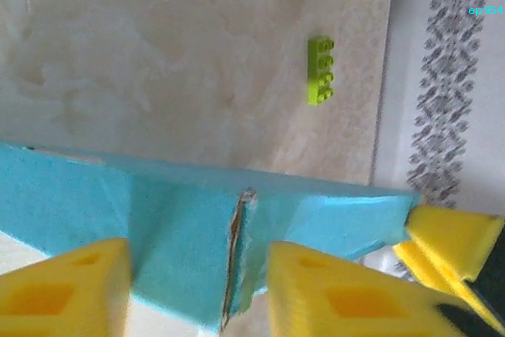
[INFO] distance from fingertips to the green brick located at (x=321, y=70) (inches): 13.2
